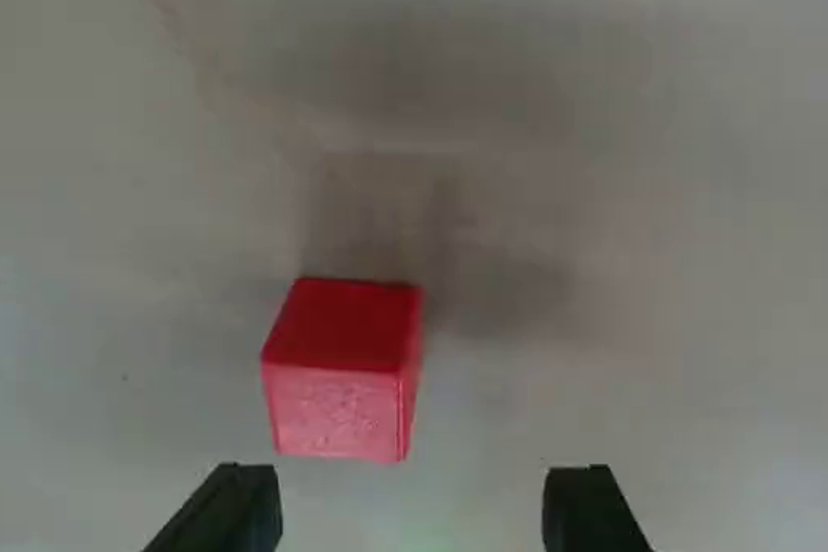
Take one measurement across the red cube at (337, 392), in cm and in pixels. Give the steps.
True span ≈ 6.5 cm
Endpoints: (332, 457), (347, 280)
Apparent span = √((347 − 332)² + (457 − 280)²) = 178 px
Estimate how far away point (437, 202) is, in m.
0.22
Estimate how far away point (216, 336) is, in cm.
26.0
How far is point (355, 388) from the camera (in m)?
0.20
